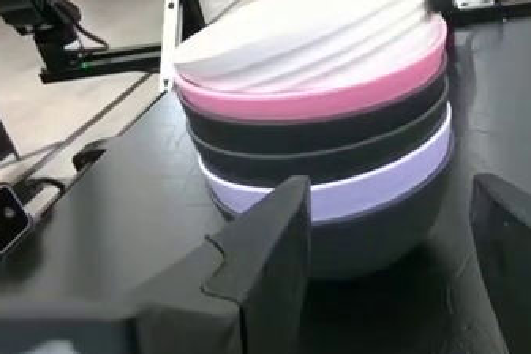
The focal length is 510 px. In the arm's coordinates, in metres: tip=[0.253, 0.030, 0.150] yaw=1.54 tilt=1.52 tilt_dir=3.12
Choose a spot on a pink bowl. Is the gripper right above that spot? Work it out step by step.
Pink bowl: pixel (315, 105)
Spot straight below the gripper: below the image
Offset right in the image ≈ -0.025 m
Offset up in the image ≈ 0.106 m
Image right, in the arm's axes = (cos(yaw), sin(yaw)) = (cos(1.54), sin(1.54)) = (0.031, 1.000)
Image up, in the arm's axes = (-sin(yaw), cos(yaw)) = (-1.000, 0.031)
Move = offset right × image right + offset up × image up = -0.025 × (0.031, 1.000) + 0.106 × (-1.000, 0.031) = (-0.107, -0.022) m
Goal = tip + move = (0.253, 0.030) + (-0.107, -0.022) = (0.146, 0.008) m
Length of the move = √((-0.107)² + (-0.022)²) = 0.109 m
Lined up (within 0.02 m)? 0.109 ≥ 0.02, so no
